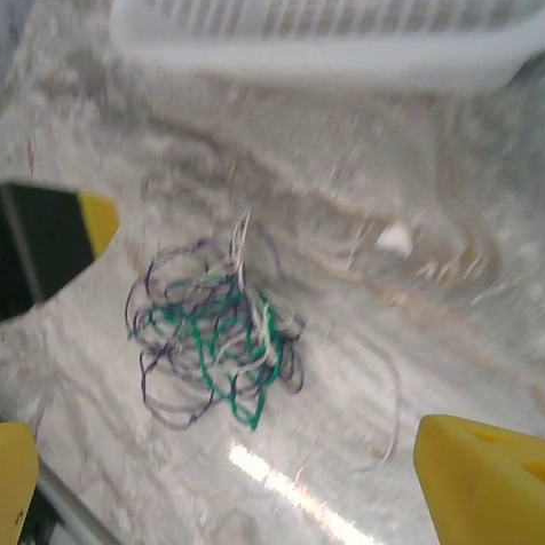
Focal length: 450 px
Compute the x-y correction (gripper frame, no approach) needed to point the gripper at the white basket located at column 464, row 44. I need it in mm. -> 93 mm right, 78 mm up.
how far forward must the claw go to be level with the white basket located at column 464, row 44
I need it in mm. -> 121 mm.
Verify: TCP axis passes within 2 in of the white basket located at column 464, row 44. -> No.
